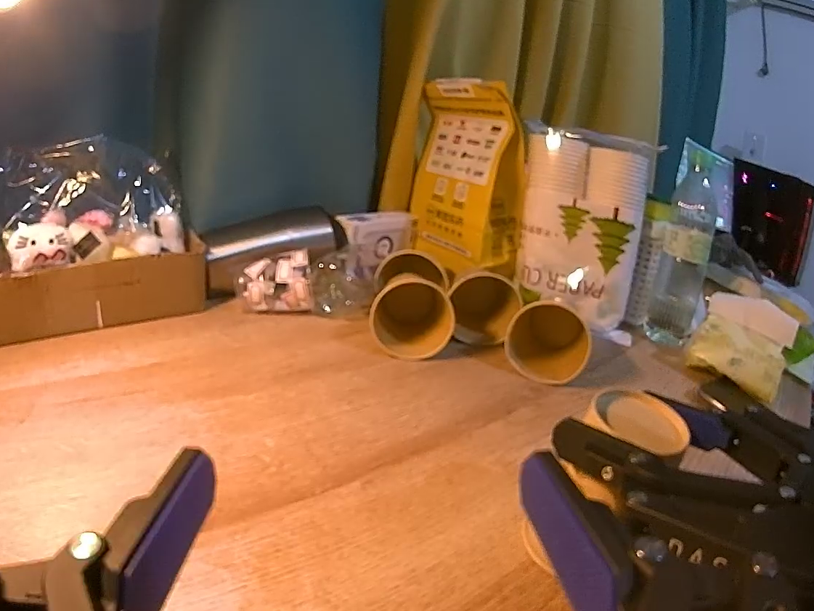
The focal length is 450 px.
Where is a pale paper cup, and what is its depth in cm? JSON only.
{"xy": [422, 264], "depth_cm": 44.4}
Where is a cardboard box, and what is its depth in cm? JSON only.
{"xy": [2, 311], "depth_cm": 30.1}
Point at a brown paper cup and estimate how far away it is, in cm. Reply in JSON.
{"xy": [547, 346], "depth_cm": 38.7}
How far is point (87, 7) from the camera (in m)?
0.291
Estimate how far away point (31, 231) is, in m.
0.298
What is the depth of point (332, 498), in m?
0.229
